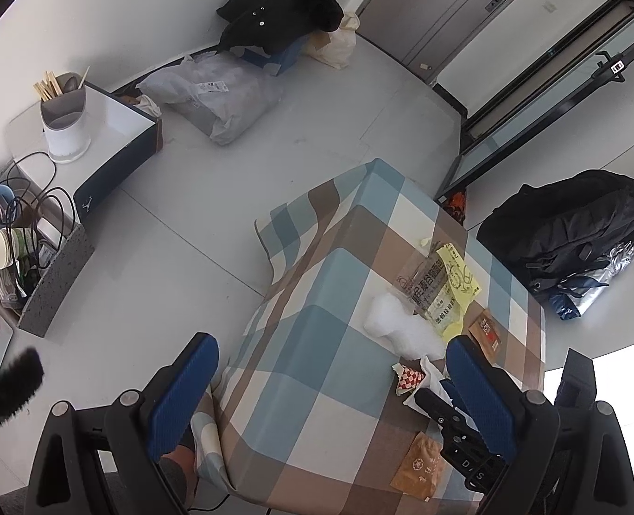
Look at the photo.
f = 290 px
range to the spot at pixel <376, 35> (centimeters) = 178
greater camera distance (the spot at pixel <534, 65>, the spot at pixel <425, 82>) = spot at pixel <425, 82>
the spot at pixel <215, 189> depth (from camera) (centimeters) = 71
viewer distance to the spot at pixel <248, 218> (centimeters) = 73
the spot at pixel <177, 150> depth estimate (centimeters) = 70
